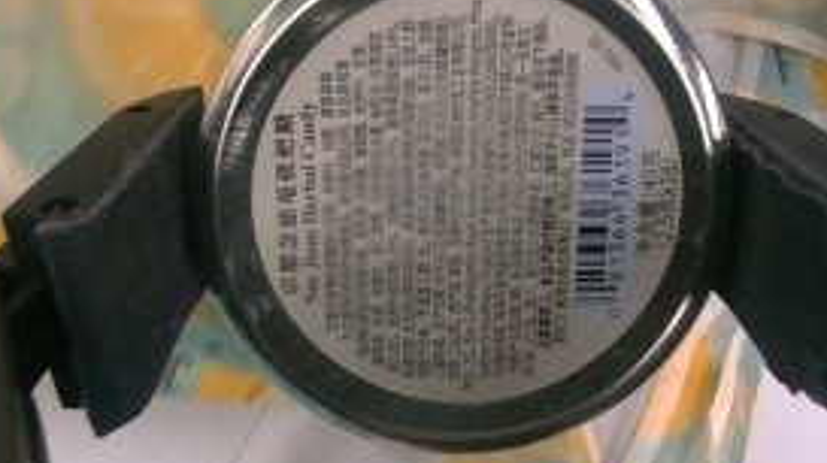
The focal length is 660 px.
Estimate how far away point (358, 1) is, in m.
0.072
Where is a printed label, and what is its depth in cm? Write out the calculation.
Pixel: (464, 228)
Endpoints: (255, 192), (680, 192)
Size in pixels = 680 - 255 = 425 px
True size ≈ 4.8 cm
Depth = focal length * true size / size in pixels = 660 * 4.8 / 425 = 7.5 cm
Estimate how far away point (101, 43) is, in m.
0.226
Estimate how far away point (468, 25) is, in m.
0.073
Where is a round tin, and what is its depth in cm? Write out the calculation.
Pixel: (461, 143)
Endpoints: (198, 187), (716, 187)
Size in pixels = 716 - 198 = 518 px
True size ≈ 6.0 cm
Depth = focal length * true size / size in pixels = 660 * 6.0 / 518 = 7.6 cm
